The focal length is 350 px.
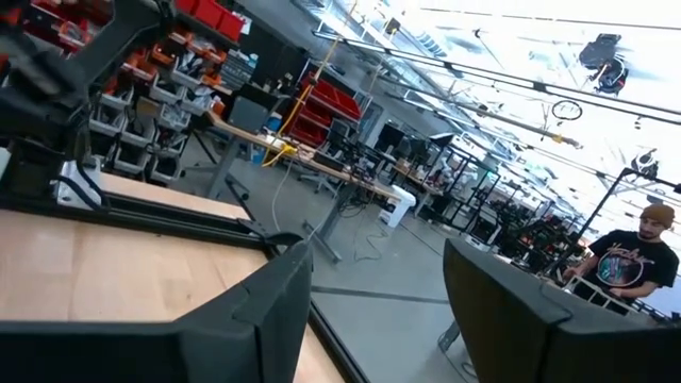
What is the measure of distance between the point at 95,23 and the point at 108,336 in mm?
2151

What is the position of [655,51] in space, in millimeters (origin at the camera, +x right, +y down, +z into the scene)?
(3050, -1380, 3294)

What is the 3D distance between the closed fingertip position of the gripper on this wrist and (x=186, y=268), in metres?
0.466

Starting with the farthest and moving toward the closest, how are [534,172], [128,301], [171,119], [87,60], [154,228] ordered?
1. [534,172]
2. [171,119]
3. [154,228]
4. [87,60]
5. [128,301]

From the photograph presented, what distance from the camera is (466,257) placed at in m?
0.088

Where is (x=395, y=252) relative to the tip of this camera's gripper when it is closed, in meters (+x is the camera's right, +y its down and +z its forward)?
(0.624, 0.686, 3.974)

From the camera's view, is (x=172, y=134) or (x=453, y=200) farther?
(x=453, y=200)

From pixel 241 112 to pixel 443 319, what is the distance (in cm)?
239.5

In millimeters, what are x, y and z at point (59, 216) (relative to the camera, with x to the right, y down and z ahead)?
(-380, 31, 455)

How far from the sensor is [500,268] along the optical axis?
3.19 inches

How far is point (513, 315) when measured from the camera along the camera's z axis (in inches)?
2.69

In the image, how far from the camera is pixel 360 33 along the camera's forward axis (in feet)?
15.669

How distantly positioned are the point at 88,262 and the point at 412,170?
522.6cm

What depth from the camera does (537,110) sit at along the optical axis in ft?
15.602

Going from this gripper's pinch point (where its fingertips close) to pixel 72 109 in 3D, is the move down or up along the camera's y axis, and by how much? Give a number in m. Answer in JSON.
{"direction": "up", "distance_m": 0.123}

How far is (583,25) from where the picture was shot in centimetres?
352.6

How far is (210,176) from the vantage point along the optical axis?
2.928m

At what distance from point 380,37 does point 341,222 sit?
2.720 meters

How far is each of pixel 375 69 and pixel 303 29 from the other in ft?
3.927

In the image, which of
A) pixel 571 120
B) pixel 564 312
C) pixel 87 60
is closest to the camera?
pixel 564 312

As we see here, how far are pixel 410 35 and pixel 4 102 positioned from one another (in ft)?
16.730

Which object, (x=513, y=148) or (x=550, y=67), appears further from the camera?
(x=513, y=148)

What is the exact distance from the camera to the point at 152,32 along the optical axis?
0.553 metres

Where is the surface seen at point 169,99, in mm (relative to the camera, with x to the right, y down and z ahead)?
(-912, -498, 1800)

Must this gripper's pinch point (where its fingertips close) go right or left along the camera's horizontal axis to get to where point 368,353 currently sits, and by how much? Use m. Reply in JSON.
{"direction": "right", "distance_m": 0.147}

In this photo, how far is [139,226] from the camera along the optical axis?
1.706ft

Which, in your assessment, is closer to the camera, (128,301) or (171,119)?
(128,301)
